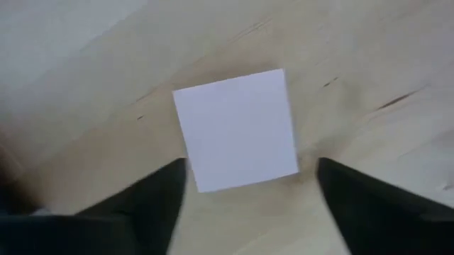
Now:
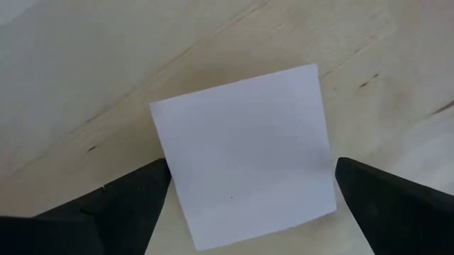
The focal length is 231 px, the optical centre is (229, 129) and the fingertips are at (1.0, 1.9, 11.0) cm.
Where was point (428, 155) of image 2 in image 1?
[372, 141]
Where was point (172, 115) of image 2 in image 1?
[187, 100]
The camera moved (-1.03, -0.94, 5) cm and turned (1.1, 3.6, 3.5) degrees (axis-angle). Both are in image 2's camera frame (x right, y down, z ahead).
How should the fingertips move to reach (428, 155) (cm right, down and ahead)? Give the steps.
In image 1: (372, 141)
Lens distortion: small
Without the rotation = (372, 141) rotated by (-1.1, -3.6, -3.5) degrees = (353, 137)
Parallax in x = 353 − 428 = -75 px
Pixels from centre = 353 − 229 = 124 px
Depth = (focal length × move right − pixels from centre × move ahead) ÷ parallax = (231 × (-1.03) − 124 × 5) ÷ (-75) = (-237.93 − 620) ÷ (-75) = -857.93 ÷ (-75) = 11.4 cm
Right of the camera ≈ 10.0 cm
Down from the camera ≈ 1.3 cm
Offset = (right, down, depth) − fingertips = (10.0, 1.3, 11.4) − (1.0, 1.9, 11.0) = (9.0, -0.6, 0.4) cm
Between the fingers? no
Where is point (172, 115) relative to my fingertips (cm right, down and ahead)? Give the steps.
In image 1: (187, 100)
Lens distortion: small
Without the rotation = (187, 100) rotated by (-1.1, -3.6, -3.5) degrees = (170, 107)
Parallax in y = 107 − 115 = -8 px, too small to triangulate
Depth by eye ≈ 9.2 cm
Right of the camera = (x − centre x) × depth ÷ focal length = (172 − 229) × 9.2 ÷ 231 = -2.3 cm
Down from the camera = (y − centre y) × depth ÷ focal length = (115 − 129) × 9.2 ÷ 231 = -0.6 cm
Offset = (right, down, depth) − fingertips = (-2.3, -0.6, 9.2) − (1.0, 1.9, 11.0) = (-3.3, -2.5, -1.8) cm
Between the fingers? no
